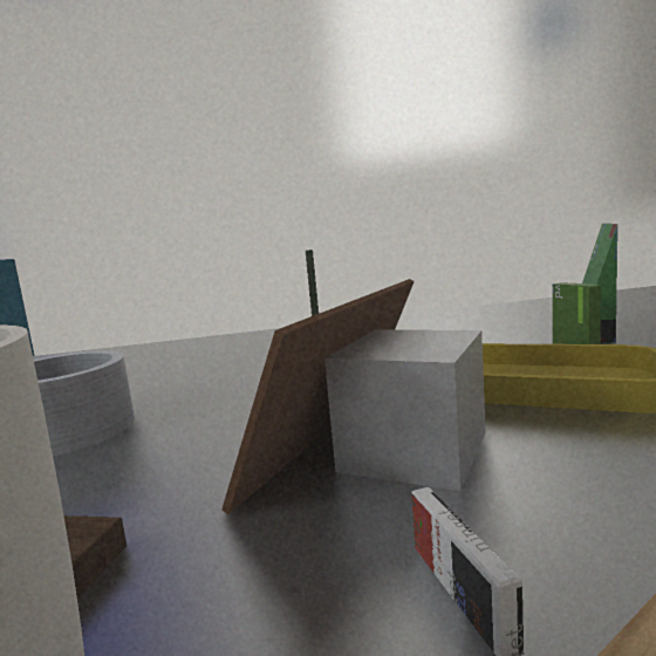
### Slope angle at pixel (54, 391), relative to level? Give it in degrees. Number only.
90

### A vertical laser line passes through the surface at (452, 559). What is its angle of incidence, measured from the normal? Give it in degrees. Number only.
90

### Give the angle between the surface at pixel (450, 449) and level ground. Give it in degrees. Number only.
90

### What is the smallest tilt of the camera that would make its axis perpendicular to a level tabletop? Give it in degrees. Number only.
79

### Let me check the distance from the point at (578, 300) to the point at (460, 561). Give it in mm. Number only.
316

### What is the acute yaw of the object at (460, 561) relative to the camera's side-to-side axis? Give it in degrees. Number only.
74

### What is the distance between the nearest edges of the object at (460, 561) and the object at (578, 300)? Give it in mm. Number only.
281

